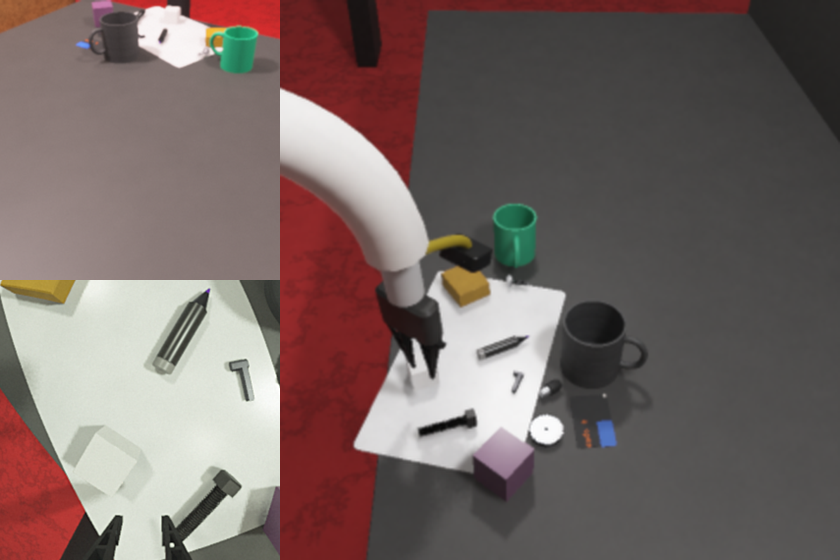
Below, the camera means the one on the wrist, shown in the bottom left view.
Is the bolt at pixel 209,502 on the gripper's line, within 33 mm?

nope

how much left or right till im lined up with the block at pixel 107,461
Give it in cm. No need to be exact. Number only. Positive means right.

-3

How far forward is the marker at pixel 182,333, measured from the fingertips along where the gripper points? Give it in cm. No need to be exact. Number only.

5

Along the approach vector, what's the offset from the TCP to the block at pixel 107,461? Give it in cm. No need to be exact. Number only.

3

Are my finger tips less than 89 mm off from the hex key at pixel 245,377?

nope

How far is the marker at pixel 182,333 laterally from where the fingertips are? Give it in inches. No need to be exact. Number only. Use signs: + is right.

1

